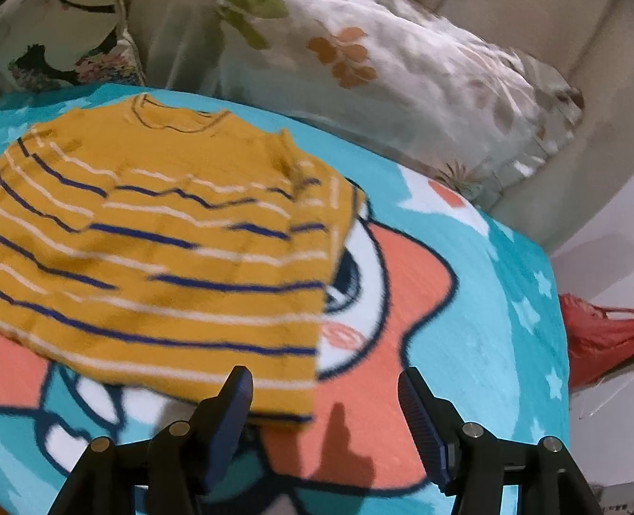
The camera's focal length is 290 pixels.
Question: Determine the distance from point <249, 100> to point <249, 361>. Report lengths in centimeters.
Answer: It's about 34.8 centimeters.

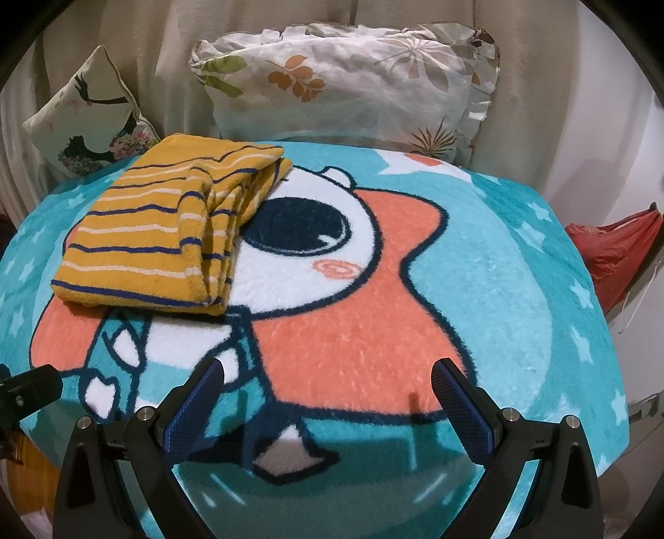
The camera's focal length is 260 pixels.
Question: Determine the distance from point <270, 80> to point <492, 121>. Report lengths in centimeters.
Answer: It's about 36.3 centimeters.

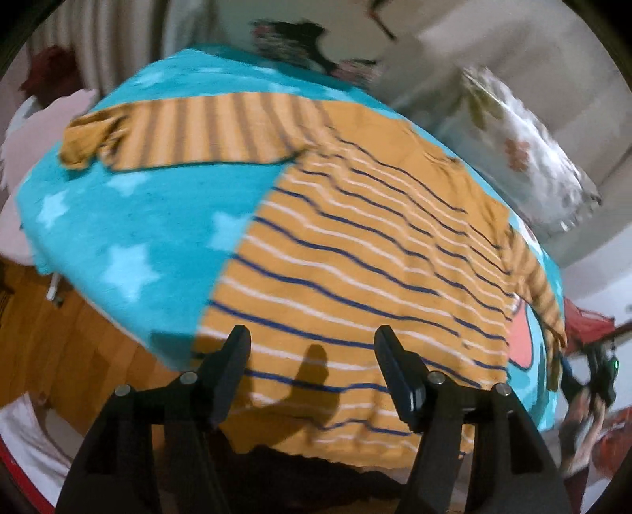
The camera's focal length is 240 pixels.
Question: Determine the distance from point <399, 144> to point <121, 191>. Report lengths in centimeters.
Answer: It's about 39.2 centimeters.

